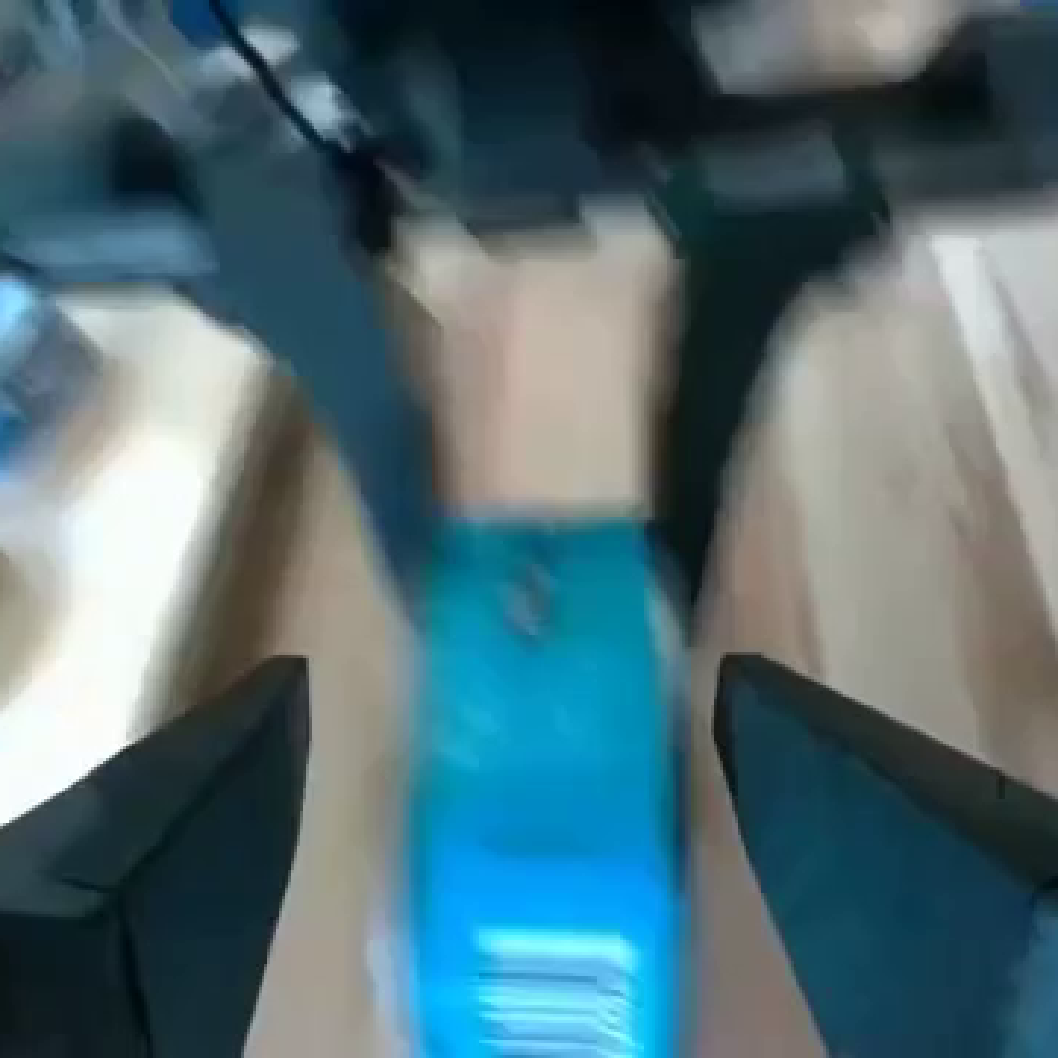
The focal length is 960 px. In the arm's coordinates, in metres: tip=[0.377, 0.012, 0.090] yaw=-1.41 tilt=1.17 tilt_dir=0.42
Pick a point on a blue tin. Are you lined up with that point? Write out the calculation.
Blue tin: pixel (545, 709)
Spot straight below the gripper: (587, 764)
Offset right in the image ≈ -0.005 m
Offset up in the image ≈ 0.009 m
Image right, in the arm's axes = (cos(yaw), sin(yaw)) = (cos(-1.41), sin(-1.41)) = (0.160, -0.987)
Image up, in the arm's axes = (-sin(yaw), cos(yaw)) = (0.987, 0.160)
Move = offset right * image right + offset up * image up = -0.005 * (0.160, -0.987) + 0.009 * (0.987, 0.160) = (0.008, 0.006) m
Target = tip + move = (0.377, 0.012) + (0.008, 0.006) = (0.385, 0.018) m
Length of the move = sqrt(0.008^2 + 0.006^2) = 0.010 m
Lined up (within 0.02 m)? 0.010 < 0.02, so yes
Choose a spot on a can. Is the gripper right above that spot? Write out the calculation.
Can: pixel (4, 365)
Spot straight below the gripper: (587, 764)
Offset right in the image ≈ -0.228 m
Offset up in the image ≈ 0.249 m
Image right, in the arm's axes = (cos(yaw), sin(yaw)) = (cos(-1.41), sin(-1.41)) = (0.160, -0.987)
Image up, in the arm's axes = (-sin(yaw), cos(yaw)) = (0.987, 0.160)
Move = offset right * image right + offset up * image up = -0.228 * (0.160, -0.987) + 0.249 * (0.987, 0.160) = (0.209, 0.265) m
Target = tip + move = (0.377, 0.012) + (0.209, 0.265) = (0.586, 0.277) m
Length of the move = sqrt(0.209^2 + 0.265^2) = 0.337 m
Lined up (within 0.02 m)? 0.337 >= 0.02, so no
